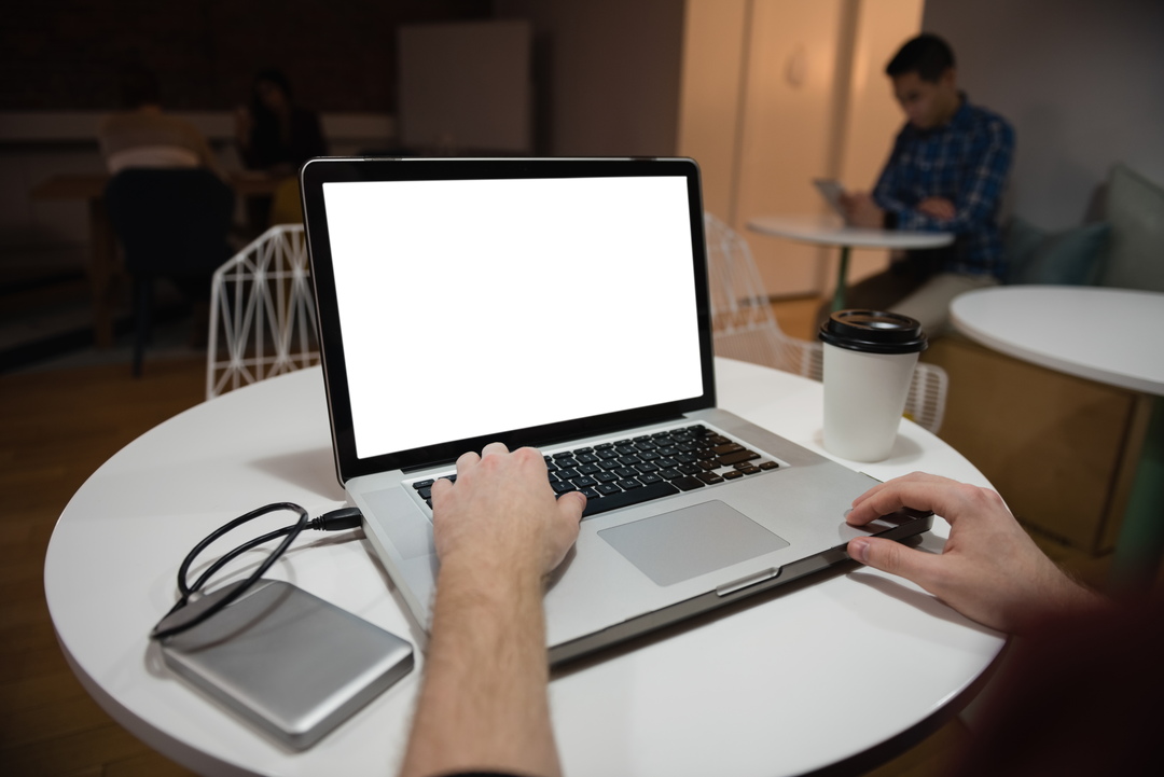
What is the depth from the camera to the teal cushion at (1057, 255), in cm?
234.6
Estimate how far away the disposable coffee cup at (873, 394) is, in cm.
76.4
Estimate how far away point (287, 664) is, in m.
0.43
